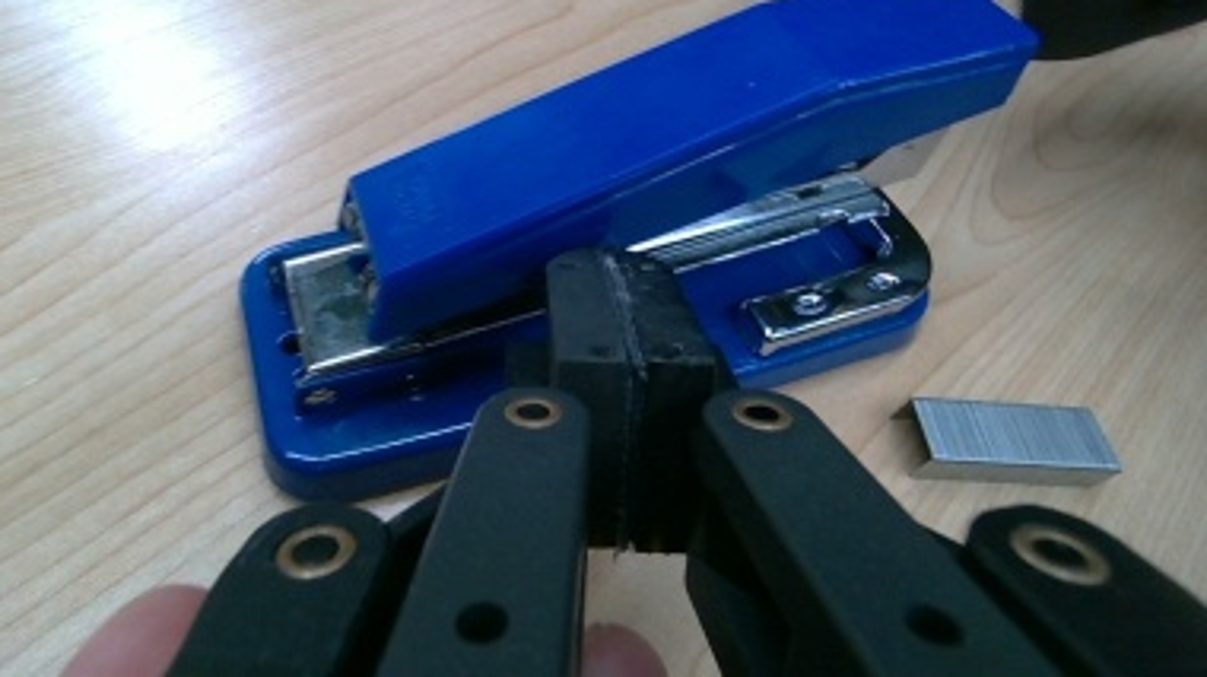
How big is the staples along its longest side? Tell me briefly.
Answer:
Looks like 36 millimetres.
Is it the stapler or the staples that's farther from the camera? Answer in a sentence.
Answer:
The staples sit farther back.
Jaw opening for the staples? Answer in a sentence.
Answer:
I'd say 14 millimetres.
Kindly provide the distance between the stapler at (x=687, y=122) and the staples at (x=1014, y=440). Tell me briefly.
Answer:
About 86 millimetres, straight-line.
